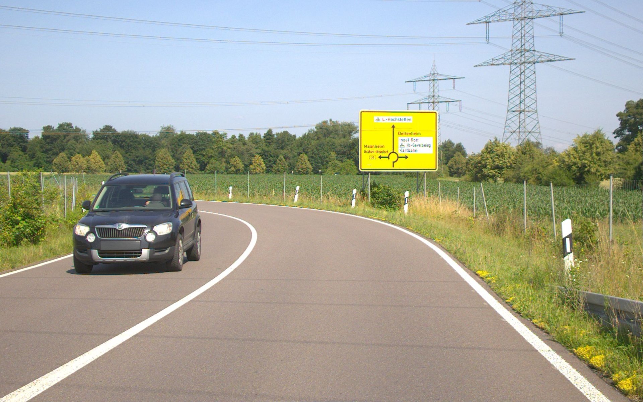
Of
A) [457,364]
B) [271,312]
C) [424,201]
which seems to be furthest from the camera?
[424,201]

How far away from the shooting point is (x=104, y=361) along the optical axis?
9612mm

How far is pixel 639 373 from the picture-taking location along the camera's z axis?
346 inches

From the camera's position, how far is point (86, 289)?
16088 millimetres

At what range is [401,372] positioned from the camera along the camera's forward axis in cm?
904

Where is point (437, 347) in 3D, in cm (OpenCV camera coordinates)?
(106, 135, 1031)

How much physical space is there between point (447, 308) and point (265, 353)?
3.87m

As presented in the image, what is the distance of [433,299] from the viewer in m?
14.4

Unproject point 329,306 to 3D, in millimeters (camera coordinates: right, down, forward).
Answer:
(122, 1287, 13637)

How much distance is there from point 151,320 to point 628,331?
5005 millimetres

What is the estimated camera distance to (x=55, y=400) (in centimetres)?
791

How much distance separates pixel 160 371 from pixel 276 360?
42.1 inches

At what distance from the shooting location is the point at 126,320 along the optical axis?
12.5 meters

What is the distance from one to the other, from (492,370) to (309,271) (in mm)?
9681

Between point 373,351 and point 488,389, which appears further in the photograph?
point 373,351

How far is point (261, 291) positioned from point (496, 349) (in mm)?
5611

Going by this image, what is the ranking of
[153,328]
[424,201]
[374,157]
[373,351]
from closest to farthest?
[373,351]
[153,328]
[424,201]
[374,157]

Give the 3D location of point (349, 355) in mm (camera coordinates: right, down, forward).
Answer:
(254, 1352, 9840)

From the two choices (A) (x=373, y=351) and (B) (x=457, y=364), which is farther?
(A) (x=373, y=351)

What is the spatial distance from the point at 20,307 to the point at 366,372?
20.1 feet

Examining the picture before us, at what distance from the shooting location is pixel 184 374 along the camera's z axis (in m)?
8.97

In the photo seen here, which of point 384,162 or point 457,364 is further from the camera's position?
point 384,162

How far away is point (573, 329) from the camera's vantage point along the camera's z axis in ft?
36.1
